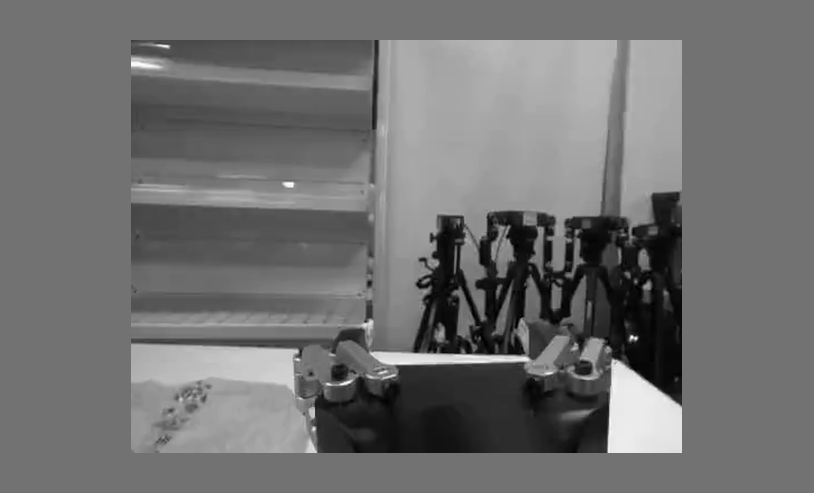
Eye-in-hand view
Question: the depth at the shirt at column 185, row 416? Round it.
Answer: 0.5 metres.

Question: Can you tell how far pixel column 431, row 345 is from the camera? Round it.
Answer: 1.2 metres.

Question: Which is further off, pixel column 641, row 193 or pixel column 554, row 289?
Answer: Pixel column 641, row 193.

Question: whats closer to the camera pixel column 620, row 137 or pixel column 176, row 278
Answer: Pixel column 176, row 278.

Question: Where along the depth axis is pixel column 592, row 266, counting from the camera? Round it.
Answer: 1.3 metres.

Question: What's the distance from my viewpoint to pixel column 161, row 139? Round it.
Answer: 1.4 metres.

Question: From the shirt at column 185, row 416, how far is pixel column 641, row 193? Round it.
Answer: 1.9 metres.

